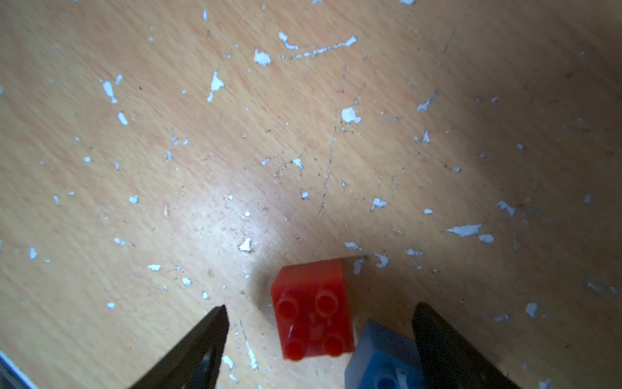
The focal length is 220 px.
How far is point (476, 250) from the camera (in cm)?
10.1
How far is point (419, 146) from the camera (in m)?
0.101
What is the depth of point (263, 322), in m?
0.114
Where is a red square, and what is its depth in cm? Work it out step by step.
Pixel: (307, 289)
Edges: (275, 316), (347, 306)
Apparent span = sqrt((347 - 275)**2 + (316 - 306)**2) = 73 px
Physical span ~ 2.9 cm
Distance = focal length * physical span / apparent span = 220 * 2.9 / 73 = 8.7 cm
